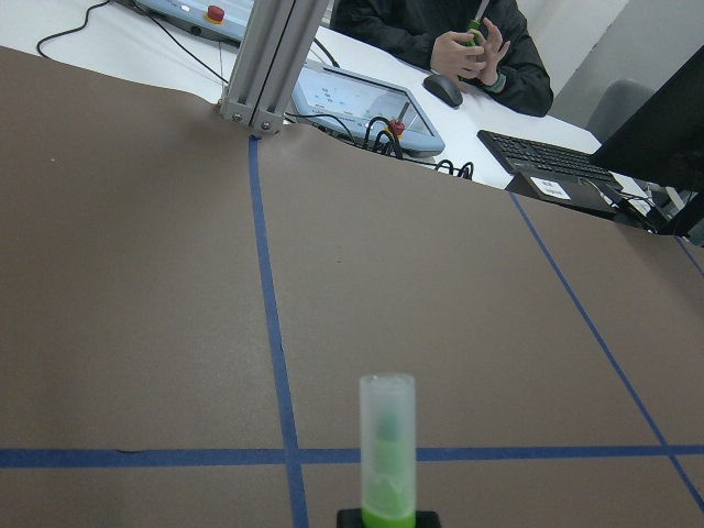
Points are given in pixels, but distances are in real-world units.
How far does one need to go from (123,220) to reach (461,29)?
4.013 feet

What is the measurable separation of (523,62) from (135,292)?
1421 mm

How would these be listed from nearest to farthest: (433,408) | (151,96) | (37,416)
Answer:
(37,416) < (433,408) < (151,96)

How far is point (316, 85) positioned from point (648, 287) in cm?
62.6

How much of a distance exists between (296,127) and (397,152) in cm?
15.6

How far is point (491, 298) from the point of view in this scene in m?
0.546

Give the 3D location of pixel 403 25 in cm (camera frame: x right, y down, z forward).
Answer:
(13.3, -62.3, 132.3)

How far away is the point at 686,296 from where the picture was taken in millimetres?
777

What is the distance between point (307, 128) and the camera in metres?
0.620

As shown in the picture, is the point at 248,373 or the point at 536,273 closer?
the point at 248,373

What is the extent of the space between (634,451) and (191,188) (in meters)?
0.475

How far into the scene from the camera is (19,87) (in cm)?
45.1

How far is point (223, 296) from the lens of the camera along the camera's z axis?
15.40 inches

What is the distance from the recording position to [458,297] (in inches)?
20.53

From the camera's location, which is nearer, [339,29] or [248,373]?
[248,373]

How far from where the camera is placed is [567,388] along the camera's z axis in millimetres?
496

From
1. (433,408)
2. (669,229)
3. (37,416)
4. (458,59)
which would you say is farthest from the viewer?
(458,59)

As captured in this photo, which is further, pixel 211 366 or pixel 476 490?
pixel 476 490

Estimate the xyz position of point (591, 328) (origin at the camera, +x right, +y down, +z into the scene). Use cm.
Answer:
(27.8, 7.2, 59.3)

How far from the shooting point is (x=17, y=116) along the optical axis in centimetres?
42.6

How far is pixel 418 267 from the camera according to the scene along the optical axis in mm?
525

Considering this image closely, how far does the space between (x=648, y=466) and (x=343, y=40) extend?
1.081 m

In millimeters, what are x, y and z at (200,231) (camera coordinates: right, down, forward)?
(-126, -29, 427)
